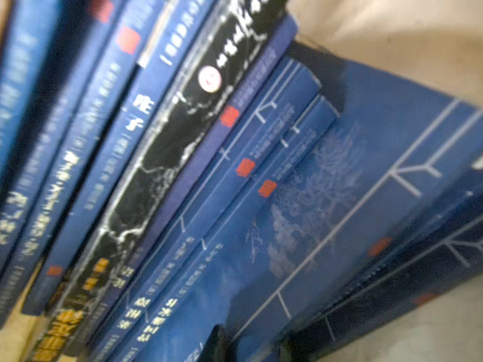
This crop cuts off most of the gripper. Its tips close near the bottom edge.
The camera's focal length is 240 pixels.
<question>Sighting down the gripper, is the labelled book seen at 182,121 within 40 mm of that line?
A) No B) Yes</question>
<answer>A)</answer>
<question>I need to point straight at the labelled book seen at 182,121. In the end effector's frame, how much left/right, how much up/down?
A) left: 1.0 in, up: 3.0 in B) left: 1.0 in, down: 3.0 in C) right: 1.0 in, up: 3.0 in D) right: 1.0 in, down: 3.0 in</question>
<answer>A)</answer>
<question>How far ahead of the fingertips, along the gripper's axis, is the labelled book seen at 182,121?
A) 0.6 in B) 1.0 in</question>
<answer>B)</answer>
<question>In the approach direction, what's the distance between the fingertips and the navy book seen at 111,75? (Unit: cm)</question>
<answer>2.3 cm</answer>
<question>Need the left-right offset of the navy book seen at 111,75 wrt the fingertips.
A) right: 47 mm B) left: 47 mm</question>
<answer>B)</answer>
